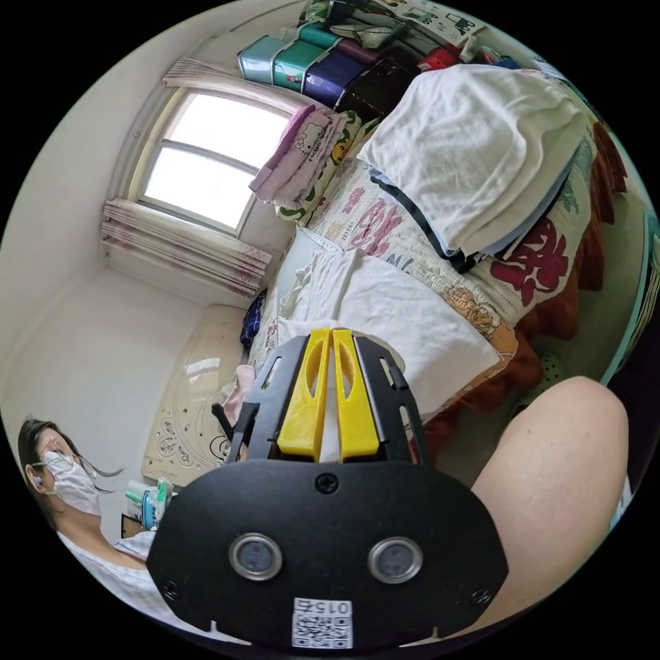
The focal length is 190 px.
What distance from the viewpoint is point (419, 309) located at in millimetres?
387

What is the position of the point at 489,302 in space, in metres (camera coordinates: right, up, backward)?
(0.304, 0.062, -0.288)

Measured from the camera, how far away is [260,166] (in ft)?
7.32

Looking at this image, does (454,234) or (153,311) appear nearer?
(454,234)

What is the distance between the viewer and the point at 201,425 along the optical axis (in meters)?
1.75

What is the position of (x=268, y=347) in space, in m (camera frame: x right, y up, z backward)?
(-0.503, -0.104, -1.610)

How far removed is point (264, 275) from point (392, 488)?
3.44 m

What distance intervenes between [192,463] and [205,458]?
0.16 m

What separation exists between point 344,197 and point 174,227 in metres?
2.75

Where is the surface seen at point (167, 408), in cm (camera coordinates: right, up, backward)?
(-186.1, -84.4, -170.8)

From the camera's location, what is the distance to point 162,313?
8.433ft

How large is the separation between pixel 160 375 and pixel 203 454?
121.9 cm

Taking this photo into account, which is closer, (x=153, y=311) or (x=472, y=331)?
(x=472, y=331)

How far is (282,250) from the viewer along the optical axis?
2985 millimetres

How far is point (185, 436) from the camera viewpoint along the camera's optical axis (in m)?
1.58

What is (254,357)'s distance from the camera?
2.01m

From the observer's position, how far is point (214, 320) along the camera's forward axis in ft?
9.89

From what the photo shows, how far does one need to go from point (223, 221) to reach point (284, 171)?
1869 millimetres

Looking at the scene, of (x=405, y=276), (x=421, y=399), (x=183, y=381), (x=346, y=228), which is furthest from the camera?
(x=183, y=381)

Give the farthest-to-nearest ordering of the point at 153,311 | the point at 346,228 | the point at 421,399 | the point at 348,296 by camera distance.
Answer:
the point at 153,311 > the point at 346,228 > the point at 348,296 > the point at 421,399

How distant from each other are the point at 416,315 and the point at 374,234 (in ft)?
1.50

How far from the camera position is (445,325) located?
33.2 centimetres

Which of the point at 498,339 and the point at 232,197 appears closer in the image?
the point at 498,339
